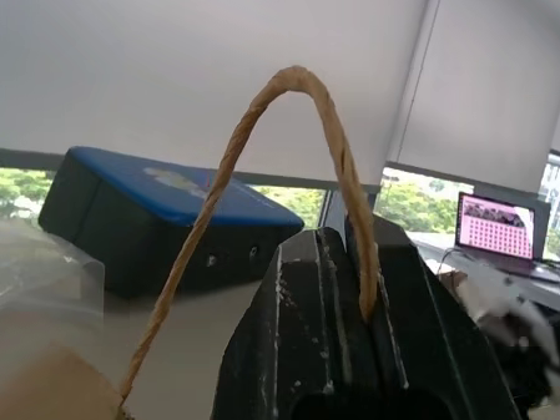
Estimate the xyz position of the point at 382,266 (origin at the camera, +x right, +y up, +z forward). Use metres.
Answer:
(0.014, -0.008, 0.068)

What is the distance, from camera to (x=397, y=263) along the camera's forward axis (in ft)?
0.23

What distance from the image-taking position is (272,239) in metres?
0.71

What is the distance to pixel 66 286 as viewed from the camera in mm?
486

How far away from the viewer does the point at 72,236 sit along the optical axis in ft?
1.88

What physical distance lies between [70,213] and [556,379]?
20.04 inches

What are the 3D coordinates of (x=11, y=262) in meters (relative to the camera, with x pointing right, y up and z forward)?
(-0.254, -0.050, 0.469)

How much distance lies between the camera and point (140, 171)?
60.3 cm

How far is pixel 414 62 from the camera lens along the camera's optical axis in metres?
1.50

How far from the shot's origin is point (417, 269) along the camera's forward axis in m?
0.07

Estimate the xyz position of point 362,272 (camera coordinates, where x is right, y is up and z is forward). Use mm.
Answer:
(11, -8, 67)

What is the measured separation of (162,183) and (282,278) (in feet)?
1.78

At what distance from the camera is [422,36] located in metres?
1.47

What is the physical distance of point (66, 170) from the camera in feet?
1.89
